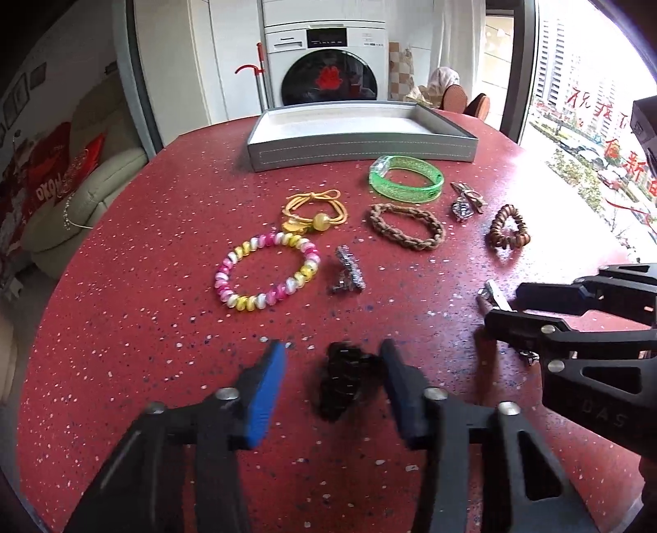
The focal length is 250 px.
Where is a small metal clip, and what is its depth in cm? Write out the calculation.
Pixel: (350, 280)
Edges: (346, 246), (348, 290)
Span in pixels = sqrt((348 - 346)^2 + (290 - 246)^2) = 44 px
Real span: about 2.8 cm
Distance from the camera = focal length * real span / span in pixels = 250 * 2.8 / 44 = 15.9 cm
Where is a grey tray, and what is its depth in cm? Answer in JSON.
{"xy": [359, 135], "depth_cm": 24.5}
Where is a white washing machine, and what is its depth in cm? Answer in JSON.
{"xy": [329, 71], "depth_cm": 93.2}
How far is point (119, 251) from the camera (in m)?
0.201
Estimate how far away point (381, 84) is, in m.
1.022
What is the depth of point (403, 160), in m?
0.247
